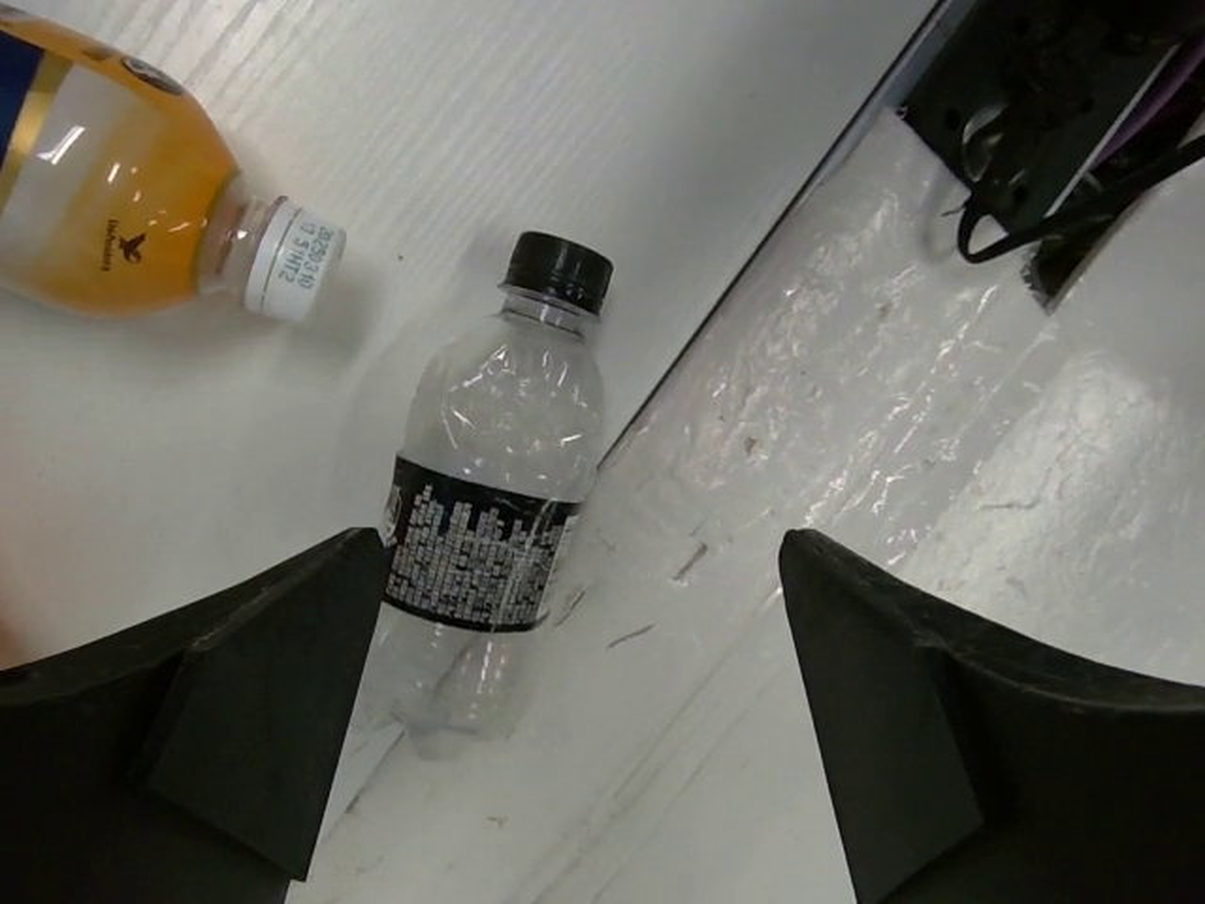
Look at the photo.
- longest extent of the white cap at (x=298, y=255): 2.8 centimetres
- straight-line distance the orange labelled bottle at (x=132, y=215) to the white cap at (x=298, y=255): 3.6 centimetres
